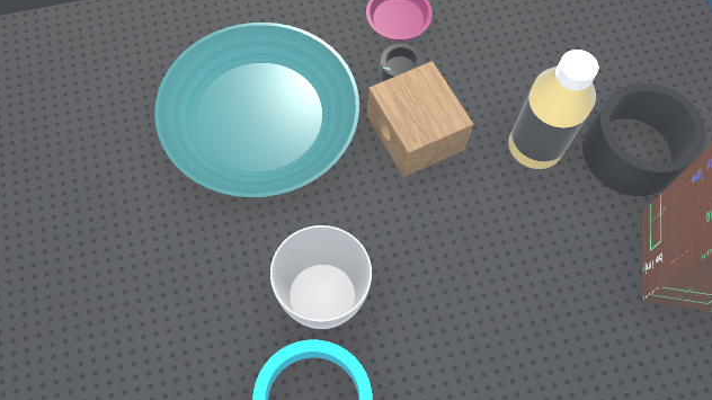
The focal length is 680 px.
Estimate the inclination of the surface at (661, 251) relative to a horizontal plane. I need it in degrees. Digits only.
90
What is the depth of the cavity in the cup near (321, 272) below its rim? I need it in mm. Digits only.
61
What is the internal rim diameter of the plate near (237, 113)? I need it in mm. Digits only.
188
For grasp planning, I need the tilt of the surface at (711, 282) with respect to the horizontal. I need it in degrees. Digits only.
90
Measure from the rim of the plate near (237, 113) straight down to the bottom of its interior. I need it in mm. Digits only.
18
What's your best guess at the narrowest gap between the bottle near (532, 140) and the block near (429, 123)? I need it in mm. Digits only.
43
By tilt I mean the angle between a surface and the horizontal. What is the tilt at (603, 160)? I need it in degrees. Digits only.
90
